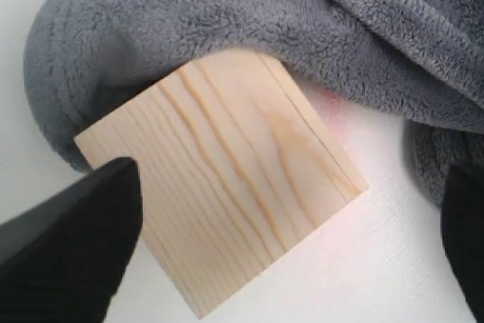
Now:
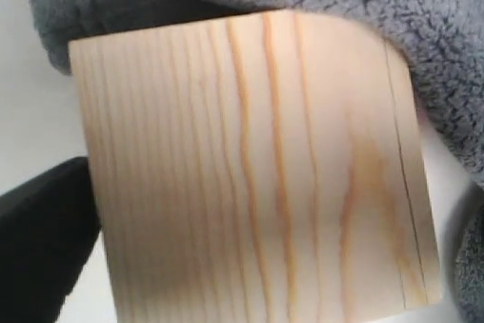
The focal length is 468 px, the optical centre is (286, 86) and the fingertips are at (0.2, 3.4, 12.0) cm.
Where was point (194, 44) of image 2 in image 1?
[145, 106]
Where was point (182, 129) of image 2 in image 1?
[162, 161]
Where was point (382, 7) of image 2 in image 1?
[237, 34]
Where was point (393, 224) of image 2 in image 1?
[312, 153]
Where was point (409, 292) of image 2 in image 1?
[342, 189]
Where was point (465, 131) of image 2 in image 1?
[337, 81]
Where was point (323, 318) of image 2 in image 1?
[298, 230]
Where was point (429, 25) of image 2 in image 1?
[268, 32]
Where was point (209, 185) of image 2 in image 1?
[192, 183]
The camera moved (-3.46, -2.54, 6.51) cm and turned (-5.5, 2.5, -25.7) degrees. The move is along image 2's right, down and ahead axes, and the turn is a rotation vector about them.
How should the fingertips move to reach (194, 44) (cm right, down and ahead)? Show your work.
Same point in image 1: (145, 106)
Lens distortion: small
With the camera's turn undone = (145, 106) rotated by (5.5, -2.5, 25.7) degrees = (137, -7)
Shift in x = 137 − 194 = -57 px
Pixels from centre = 137 − 286 = -149 px
Depth = (focal length × move right − pixels from centre × move ahead) ÷ shift = (468 × (-3.46) − (-149) × 6.51) ÷ (-57) = (-1619.28 − (-969.99)) ÷ (-57) = -649.29 ÷ (-57) = 11.4 cm
Right of the camera = (x − centre x) × depth ÷ focal length = (194 − 286) × 11.4 ÷ 468 = -2.2 cm
Down from the camera = (y − centre y) × depth ÷ focal length = (44 − 86) × 11.4 ÷ 468 = -1.0 cm
From the fingertips = (right, down, depth) − fingertips = (-2.2, -1.0, 11.4) − (0.2, 3.4, 12.0) = (-2.4, -4.4, -0.6) cm
Is that point where the fingertips would close? no
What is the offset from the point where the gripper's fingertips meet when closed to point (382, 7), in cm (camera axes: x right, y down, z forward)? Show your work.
Same point in image 1: (237, 34)
Lens distortion: small
With the camera's turn undone = (237, 34) rotated by (5.5, -2.5, 25.7) degrees = (254, -32)
Shift in x = 254 − 382 = -128 px
Pixels from centre = 254 − 286 = -32 px
Depth = (focal length × move right − pixels from centre × move ahead) ÷ shift = (468 × (-3.46) − (-32) × 6.51) ÷ (-128) = (-1619.28 − (-208.32)) ÷ (-128) = -1410.96 ÷ (-128) = 11.0 cm
Right of the camera = (x − centre x) × depth ÷ focal length = (382 − 286) × 11.0 ÷ 468 = 2.3 cm
Down from the camera = (y − centre y) × depth ÷ focal length = (7 − 86) × 11.0 ÷ 468 = -1.9 cm
From the fingertips = (right, down, depth) − fingertips = (2.3, -1.9, 11.0) − (0.2, 3.4, 12.0) = (2.1, -5.3, -1.0) cm
Is that point where the fingertips would close? no
